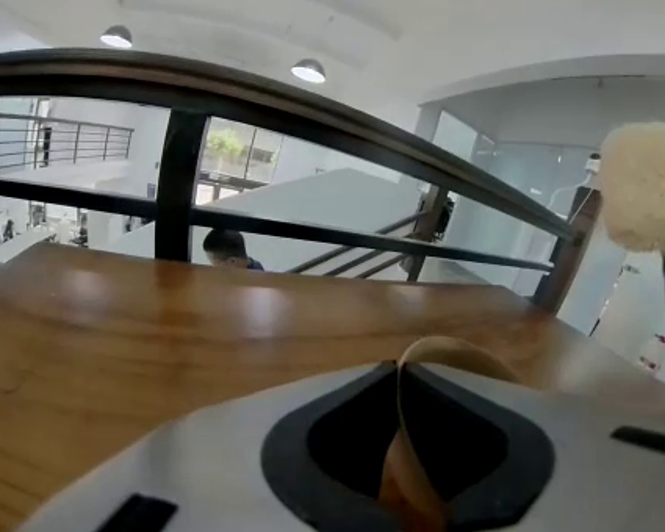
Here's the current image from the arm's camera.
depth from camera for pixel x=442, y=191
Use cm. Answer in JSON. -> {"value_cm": 215.1}
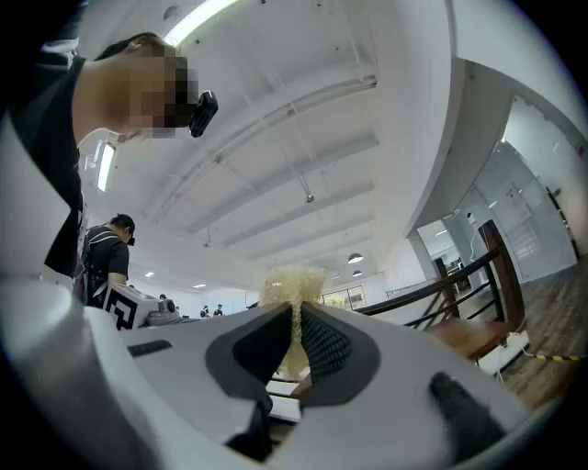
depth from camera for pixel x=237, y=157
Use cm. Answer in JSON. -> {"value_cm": 245.1}
